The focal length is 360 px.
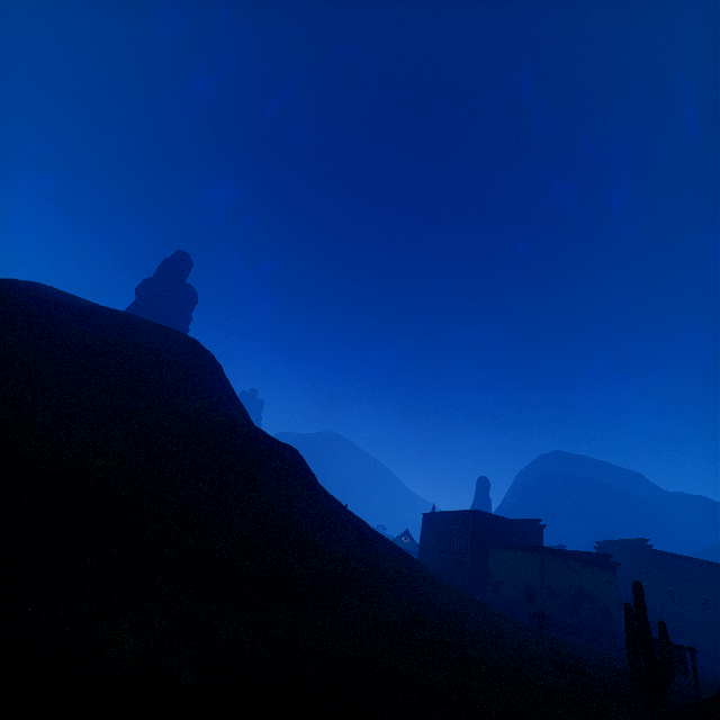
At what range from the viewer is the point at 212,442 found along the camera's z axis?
80.4 feet

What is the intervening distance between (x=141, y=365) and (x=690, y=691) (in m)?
43.8

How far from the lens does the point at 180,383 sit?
35.1 m

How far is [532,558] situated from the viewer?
135 feet

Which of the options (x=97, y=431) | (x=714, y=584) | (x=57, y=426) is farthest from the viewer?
(x=714, y=584)

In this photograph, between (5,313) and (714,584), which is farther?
(714,584)

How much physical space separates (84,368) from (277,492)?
15956mm

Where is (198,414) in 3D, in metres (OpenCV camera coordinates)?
(-12.74, 4.31, 28.41)

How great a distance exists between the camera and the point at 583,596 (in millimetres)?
39438

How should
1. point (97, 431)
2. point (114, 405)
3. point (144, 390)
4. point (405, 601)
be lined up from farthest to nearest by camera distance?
point (144, 390) → point (405, 601) → point (114, 405) → point (97, 431)

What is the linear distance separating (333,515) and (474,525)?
27060 mm

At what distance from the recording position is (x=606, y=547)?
5891 cm

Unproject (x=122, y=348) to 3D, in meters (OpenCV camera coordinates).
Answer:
(-21.14, -1.05, 31.98)

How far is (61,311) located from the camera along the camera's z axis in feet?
111

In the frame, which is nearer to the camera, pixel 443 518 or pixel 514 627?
pixel 514 627

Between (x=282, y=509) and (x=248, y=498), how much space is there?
11.5 feet

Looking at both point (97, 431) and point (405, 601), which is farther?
point (405, 601)

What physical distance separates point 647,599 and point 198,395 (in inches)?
2476

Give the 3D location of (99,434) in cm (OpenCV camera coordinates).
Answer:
(-1399, 402, 1934)

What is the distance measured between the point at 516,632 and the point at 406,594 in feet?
30.3

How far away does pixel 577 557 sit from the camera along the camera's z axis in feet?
139

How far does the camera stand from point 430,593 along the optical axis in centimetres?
3120

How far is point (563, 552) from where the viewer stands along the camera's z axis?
4222 centimetres
